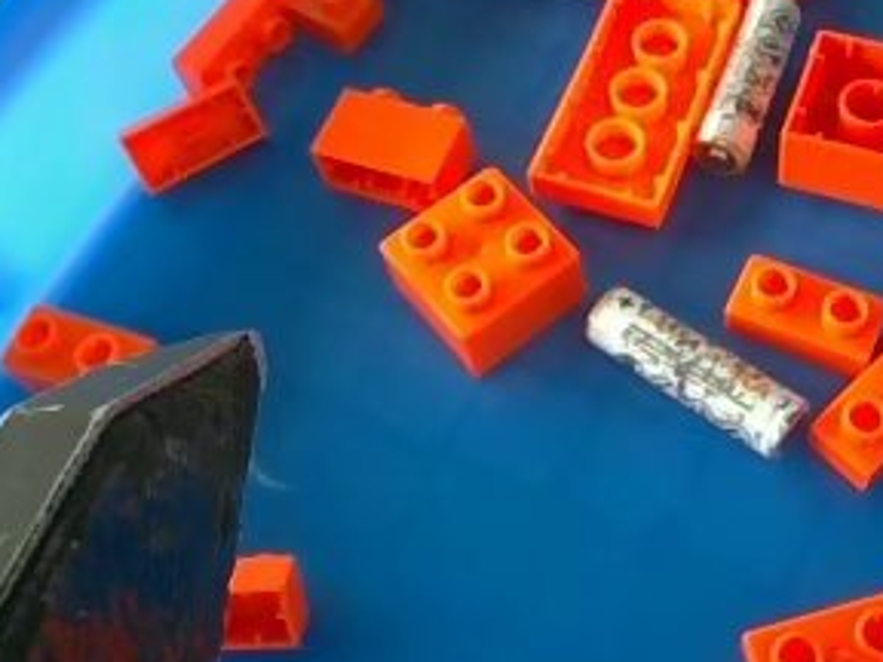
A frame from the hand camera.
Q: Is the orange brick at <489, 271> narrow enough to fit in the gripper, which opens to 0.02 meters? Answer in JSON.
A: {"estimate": false}
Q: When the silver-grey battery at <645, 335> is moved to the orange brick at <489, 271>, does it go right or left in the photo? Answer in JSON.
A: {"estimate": "left"}
